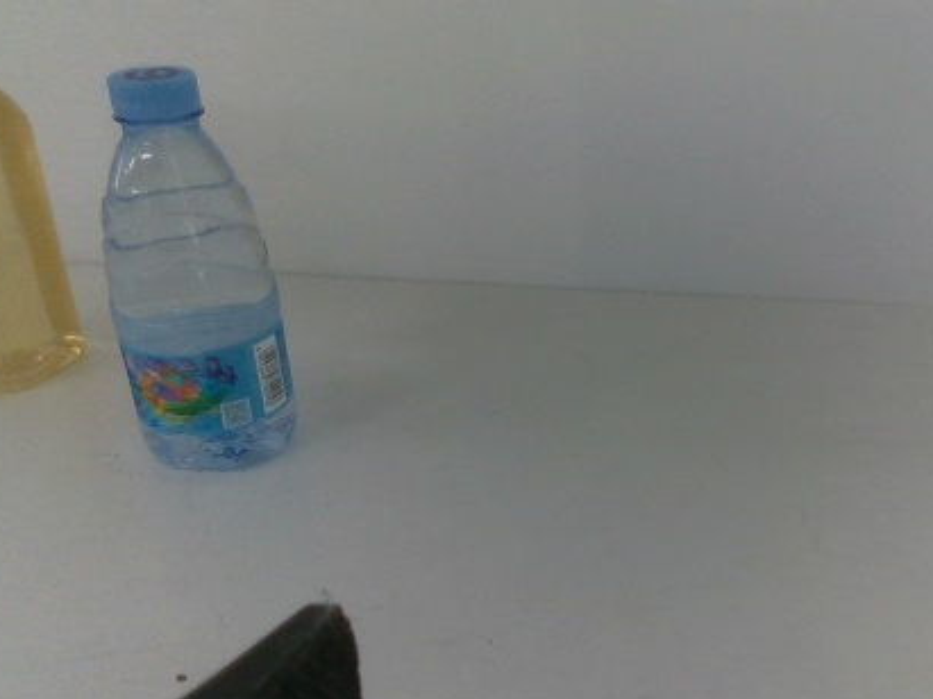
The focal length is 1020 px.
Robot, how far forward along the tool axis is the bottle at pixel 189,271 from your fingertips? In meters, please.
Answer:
roughly 0.294 m
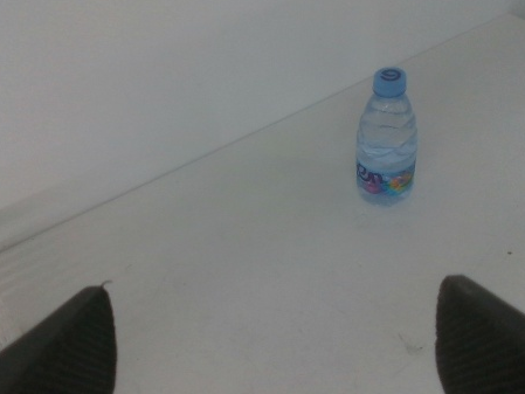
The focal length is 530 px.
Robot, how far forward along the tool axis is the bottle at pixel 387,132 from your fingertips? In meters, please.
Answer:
roughly 0.412 m
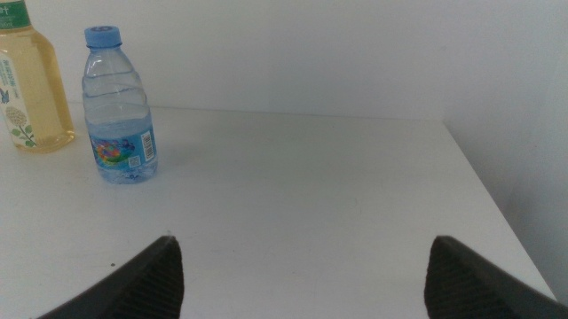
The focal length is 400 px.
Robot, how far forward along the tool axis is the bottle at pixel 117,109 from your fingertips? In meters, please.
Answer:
roughly 0.295 m
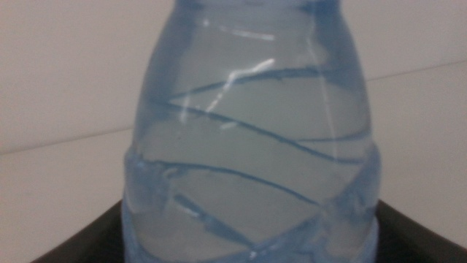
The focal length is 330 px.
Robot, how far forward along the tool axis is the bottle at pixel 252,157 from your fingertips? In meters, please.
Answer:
roughly 0.125 m
